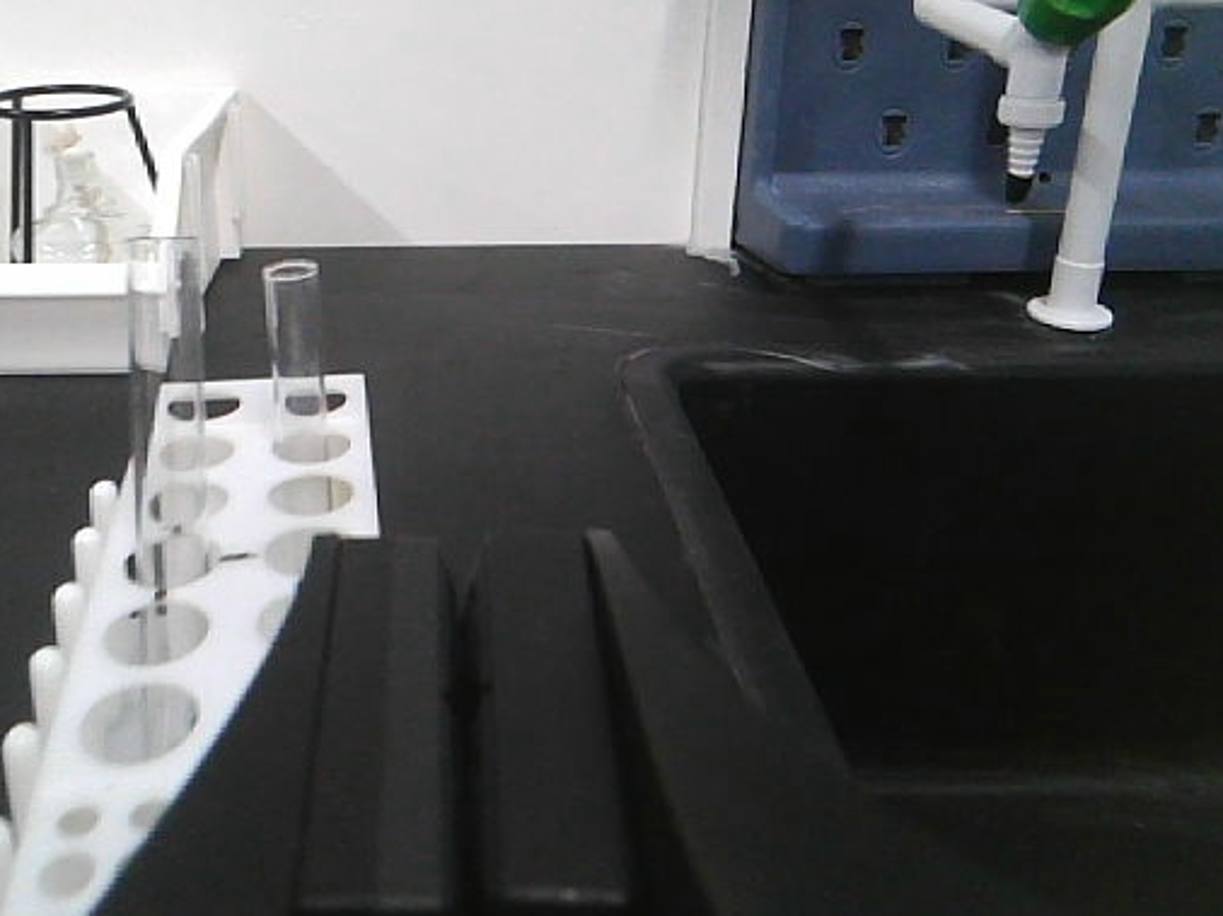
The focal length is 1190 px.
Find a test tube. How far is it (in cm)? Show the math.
Pixel: (293, 286)
Opposite edges: (290, 259), (299, 460)
Size in pixels = √((299 − 290)² + (460 − 259)²) = 201 px
Real size ≈ 5.9 cm
Distance from the camera = focal length × real size ÷ size in pixels = 1190 × 5.9 ÷ 201 = 34.9 cm
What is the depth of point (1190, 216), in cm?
74.6
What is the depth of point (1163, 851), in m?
0.66
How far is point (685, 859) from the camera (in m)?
0.07
